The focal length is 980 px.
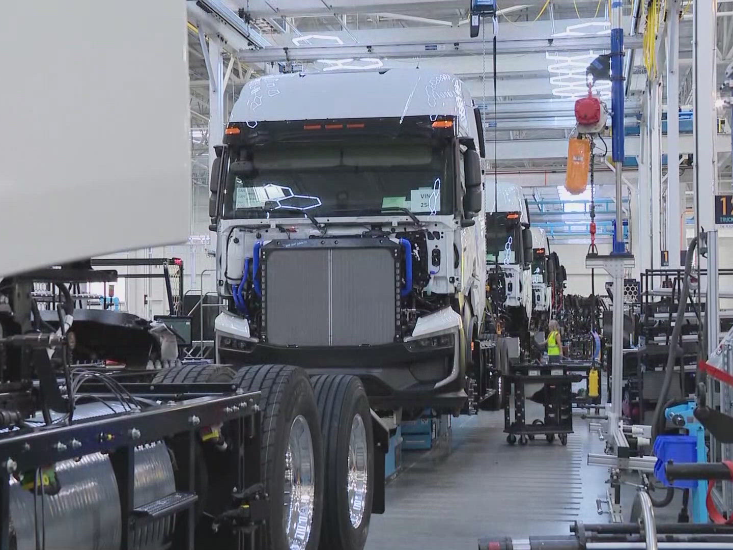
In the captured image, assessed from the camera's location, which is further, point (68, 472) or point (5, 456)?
point (68, 472)

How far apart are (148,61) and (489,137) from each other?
22325 millimetres

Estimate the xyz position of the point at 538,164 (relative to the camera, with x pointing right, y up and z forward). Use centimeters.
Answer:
(512, 329, 2913)

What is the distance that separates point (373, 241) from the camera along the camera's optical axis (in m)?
7.72

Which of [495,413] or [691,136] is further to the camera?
[691,136]

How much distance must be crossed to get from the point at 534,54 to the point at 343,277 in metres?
9.71

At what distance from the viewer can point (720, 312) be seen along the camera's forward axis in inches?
288

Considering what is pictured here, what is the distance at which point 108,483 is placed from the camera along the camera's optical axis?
2968 mm

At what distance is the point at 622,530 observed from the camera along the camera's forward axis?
9.90ft

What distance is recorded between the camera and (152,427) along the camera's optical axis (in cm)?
303

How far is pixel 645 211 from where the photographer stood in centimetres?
1700

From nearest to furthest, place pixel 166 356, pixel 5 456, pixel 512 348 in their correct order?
pixel 5 456
pixel 166 356
pixel 512 348

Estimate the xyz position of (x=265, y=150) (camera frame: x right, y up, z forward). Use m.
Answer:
(-0.84, 1.03, 8.08)

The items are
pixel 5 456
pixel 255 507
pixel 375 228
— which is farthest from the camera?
pixel 375 228

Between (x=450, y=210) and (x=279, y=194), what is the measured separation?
1417 mm

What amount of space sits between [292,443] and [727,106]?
7.92 ft

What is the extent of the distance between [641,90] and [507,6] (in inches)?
190

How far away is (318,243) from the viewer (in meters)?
7.81

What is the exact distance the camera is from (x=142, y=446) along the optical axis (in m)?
3.30

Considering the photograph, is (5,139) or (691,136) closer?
(5,139)

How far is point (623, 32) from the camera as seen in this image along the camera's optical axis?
468 inches

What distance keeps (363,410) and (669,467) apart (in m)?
2.80

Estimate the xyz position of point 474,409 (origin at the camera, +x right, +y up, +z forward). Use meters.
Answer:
(0.99, -1.23, 8.97)
